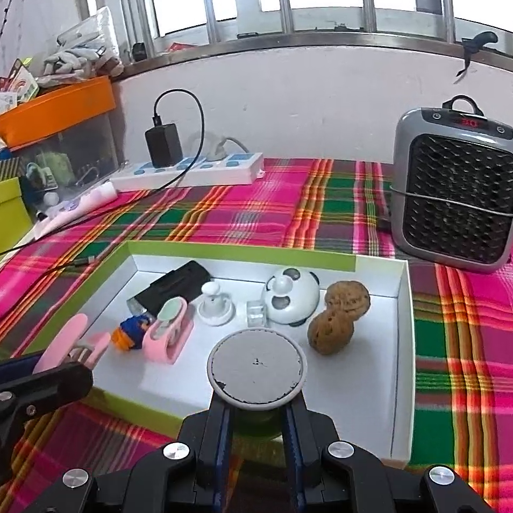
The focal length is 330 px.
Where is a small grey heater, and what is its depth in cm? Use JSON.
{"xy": [463, 167], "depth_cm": 19.6}
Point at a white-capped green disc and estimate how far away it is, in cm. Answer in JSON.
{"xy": [256, 369], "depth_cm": 10.8}
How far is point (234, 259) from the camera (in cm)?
25.9
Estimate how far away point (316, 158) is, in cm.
49.5
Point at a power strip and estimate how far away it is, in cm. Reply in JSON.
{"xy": [239, 170], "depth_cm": 42.7}
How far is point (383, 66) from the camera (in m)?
0.405
